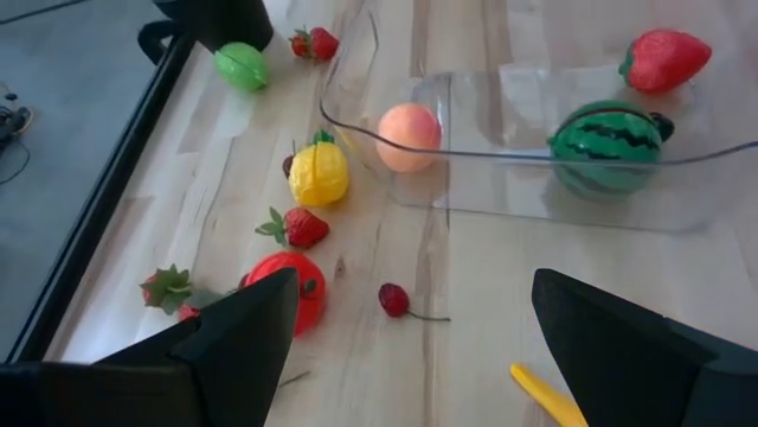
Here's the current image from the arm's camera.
* **the peach-coloured round fruit @ (408,135) along-axis distance ahead of gripper:** 193 millimeters
* **vertical error from the gripper axis to the peach-coloured round fruit @ (408,135), wrist view:** up: 15 millimeters
